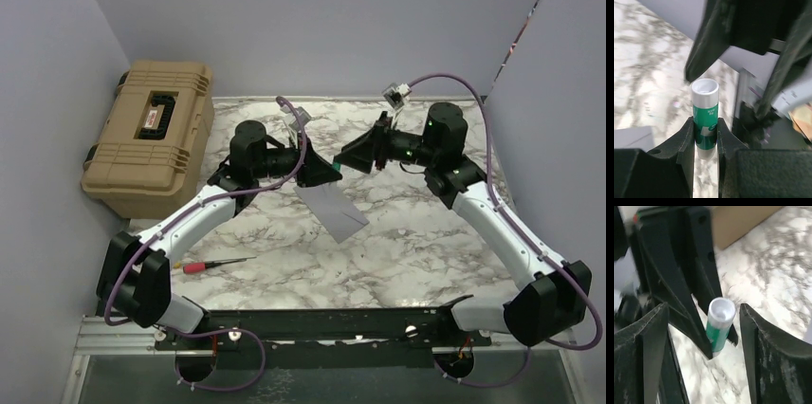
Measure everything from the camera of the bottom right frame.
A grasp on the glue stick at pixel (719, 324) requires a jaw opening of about 1.8 centimeters.
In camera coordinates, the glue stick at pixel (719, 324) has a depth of 15.2 centimeters.
